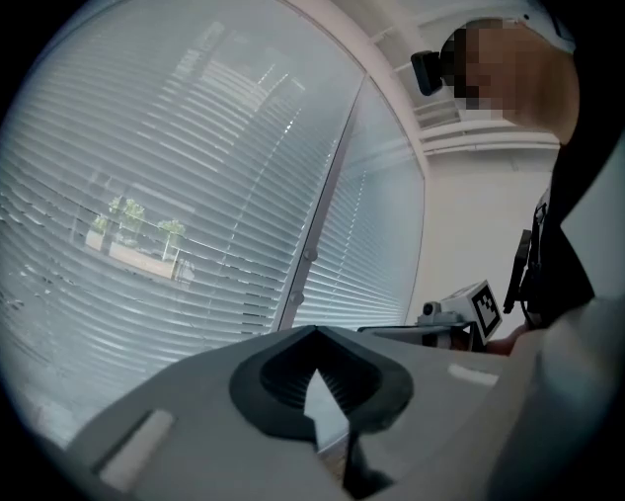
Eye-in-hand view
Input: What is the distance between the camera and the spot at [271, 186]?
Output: It's roughly 12.5 in from the lens.
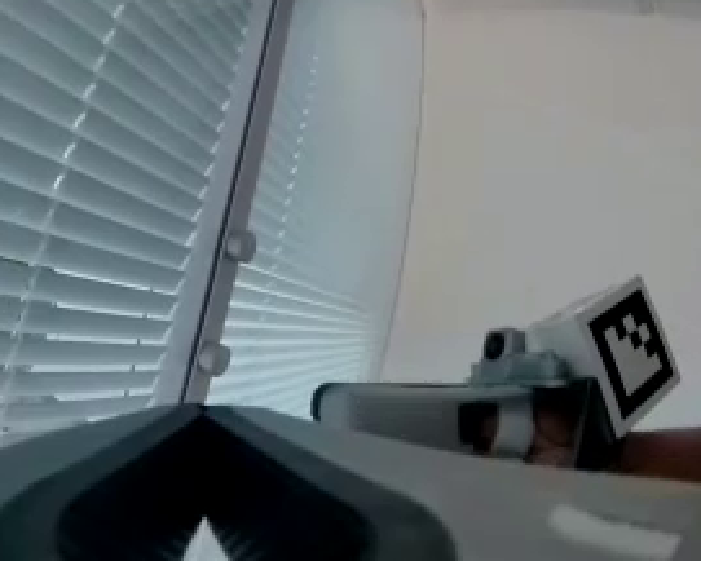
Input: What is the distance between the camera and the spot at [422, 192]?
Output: It's roughly 56.4 in from the lens.
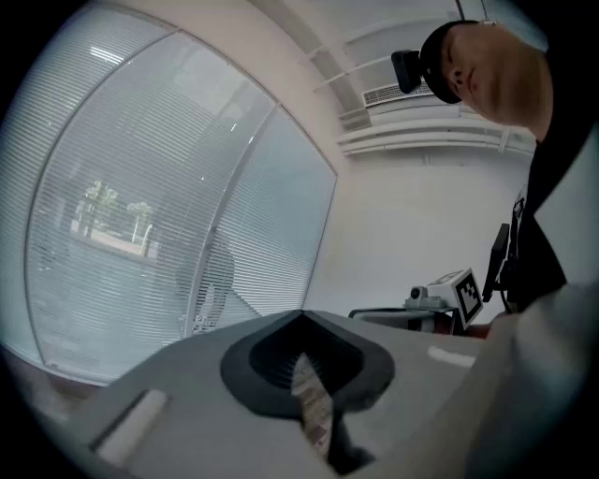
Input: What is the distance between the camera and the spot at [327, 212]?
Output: It's roughly 61.2 in from the lens.
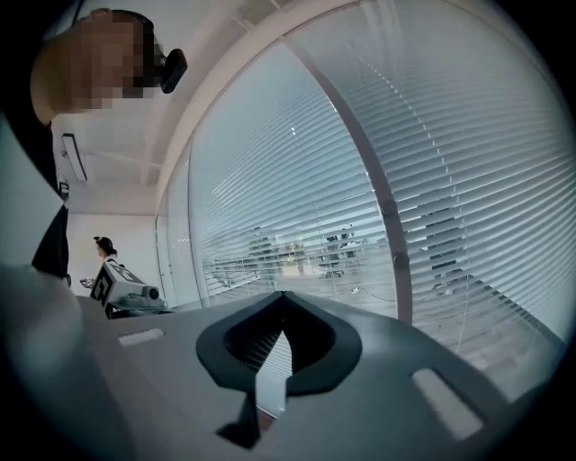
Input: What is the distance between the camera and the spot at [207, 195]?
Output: It's roughly 28.0 in from the lens.
